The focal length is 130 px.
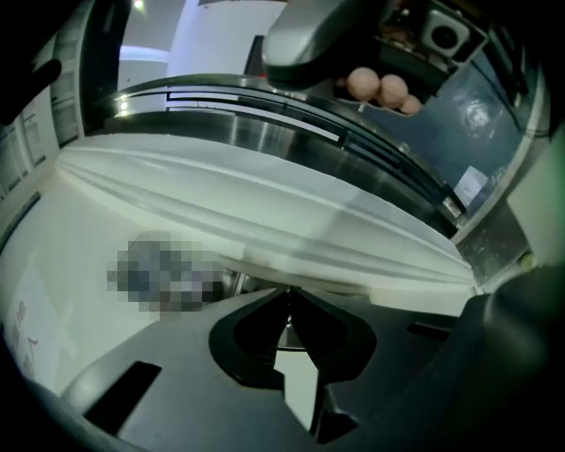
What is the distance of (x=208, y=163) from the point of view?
0.177 meters

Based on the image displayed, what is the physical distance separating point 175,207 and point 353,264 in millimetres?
231

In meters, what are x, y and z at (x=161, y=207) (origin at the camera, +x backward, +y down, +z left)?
(-0.130, -0.021, 0.151)

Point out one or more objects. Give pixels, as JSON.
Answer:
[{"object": "thin silver key", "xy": [287, 319]}]

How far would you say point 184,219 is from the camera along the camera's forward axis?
132mm

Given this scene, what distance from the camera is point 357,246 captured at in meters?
0.168

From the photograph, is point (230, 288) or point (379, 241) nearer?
point (230, 288)

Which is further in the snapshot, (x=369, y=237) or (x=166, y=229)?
(x=369, y=237)

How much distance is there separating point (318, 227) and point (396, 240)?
159 millimetres

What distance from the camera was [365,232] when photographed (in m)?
0.186

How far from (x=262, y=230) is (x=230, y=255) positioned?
0.154 feet

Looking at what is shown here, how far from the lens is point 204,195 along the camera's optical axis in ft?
0.504

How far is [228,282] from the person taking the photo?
120 mm

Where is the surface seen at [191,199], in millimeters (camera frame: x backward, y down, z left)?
(-147, -31, 118)

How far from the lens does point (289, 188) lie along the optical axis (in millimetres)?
187

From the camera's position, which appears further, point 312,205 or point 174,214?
point 312,205

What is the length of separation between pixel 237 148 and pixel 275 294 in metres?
0.365

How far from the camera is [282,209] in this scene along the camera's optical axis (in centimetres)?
17.1
